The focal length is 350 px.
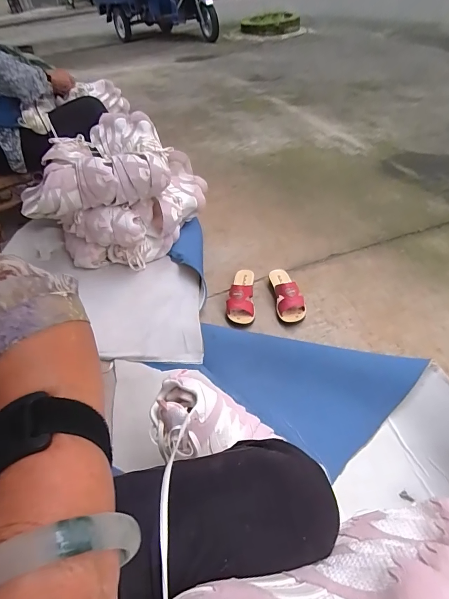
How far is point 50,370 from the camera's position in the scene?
192 millimetres

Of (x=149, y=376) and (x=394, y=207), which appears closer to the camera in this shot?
(x=149, y=376)

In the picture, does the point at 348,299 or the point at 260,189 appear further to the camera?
the point at 260,189

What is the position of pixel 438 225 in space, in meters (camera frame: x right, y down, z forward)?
(0.829, -0.287, 1.361)

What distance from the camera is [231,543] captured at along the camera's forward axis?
0.917 feet

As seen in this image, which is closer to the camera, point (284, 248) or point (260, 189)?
point (284, 248)

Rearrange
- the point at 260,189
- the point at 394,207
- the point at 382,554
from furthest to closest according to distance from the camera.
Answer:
1. the point at 260,189
2. the point at 394,207
3. the point at 382,554

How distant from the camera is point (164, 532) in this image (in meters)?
0.29

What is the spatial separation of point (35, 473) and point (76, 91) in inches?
58.56

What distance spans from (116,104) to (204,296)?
88.7 centimetres

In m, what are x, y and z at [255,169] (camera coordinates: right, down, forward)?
(0.156, -0.645, 1.742)

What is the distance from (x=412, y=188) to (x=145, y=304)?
4.346ft

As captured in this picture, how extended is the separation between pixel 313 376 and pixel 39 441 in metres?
0.80

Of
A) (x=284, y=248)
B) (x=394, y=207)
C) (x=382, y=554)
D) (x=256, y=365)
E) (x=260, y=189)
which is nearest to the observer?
(x=382, y=554)

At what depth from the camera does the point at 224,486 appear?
1.019 feet

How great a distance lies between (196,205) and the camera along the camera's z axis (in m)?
1.24

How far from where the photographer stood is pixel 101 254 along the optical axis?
1.21 meters

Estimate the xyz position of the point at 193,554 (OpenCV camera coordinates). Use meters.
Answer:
(-0.025, 0.202, 0.279)

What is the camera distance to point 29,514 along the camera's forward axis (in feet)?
0.45

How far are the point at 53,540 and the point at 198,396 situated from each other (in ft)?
1.52

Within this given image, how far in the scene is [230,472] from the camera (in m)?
0.32

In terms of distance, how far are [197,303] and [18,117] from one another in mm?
893

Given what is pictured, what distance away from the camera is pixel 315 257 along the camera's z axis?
127.1cm
